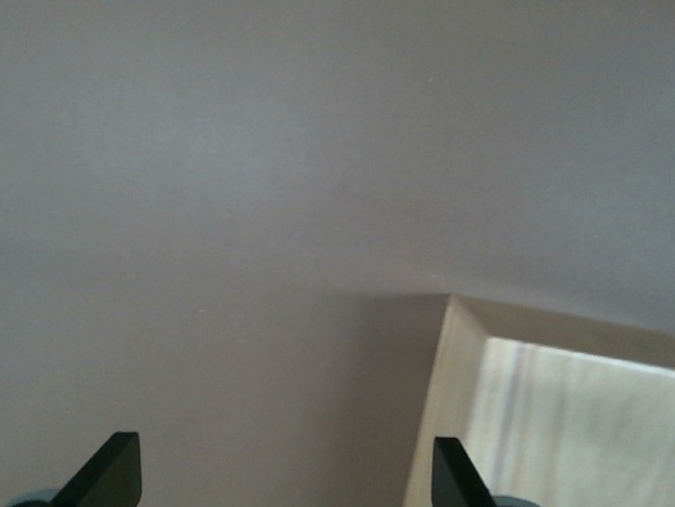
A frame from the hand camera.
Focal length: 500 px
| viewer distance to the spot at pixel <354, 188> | 24.5 inches |
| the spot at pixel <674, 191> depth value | 23.5 inches |
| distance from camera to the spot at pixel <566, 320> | 23.8 inches |
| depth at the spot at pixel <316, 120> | 24.4 inches |
